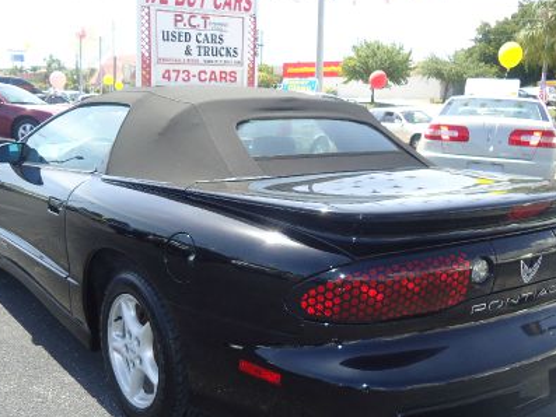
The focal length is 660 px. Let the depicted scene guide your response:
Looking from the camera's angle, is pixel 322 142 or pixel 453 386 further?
pixel 322 142

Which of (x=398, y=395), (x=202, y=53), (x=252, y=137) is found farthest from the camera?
(x=202, y=53)

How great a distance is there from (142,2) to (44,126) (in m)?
4.25

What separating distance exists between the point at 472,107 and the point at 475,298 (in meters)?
8.78

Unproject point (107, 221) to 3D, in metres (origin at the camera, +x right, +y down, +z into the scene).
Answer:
(-0.75, 0.06, 2.86)

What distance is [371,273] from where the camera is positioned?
6.89 ft

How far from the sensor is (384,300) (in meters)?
2.11

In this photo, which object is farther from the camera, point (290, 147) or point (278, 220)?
point (290, 147)

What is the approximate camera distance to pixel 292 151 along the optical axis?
129 inches

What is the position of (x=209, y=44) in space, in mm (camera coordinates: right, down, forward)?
(-888, -2118, 8585)

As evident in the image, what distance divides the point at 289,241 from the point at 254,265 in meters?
0.14

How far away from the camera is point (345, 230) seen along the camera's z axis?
2118 mm

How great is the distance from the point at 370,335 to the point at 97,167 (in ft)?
5.88

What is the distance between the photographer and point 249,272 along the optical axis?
220 cm

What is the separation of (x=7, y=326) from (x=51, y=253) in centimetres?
83

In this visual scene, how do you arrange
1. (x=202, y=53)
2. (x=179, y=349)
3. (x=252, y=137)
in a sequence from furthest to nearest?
(x=202, y=53), (x=252, y=137), (x=179, y=349)

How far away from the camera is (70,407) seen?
3003 millimetres

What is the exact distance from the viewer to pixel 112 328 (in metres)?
2.94

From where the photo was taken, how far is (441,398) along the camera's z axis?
210cm

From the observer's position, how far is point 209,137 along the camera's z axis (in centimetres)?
307

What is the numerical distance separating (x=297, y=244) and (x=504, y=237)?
2.59 ft

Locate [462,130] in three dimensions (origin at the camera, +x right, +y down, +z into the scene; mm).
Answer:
(2436, -1023, 8926)

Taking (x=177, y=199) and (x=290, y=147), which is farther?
(x=290, y=147)
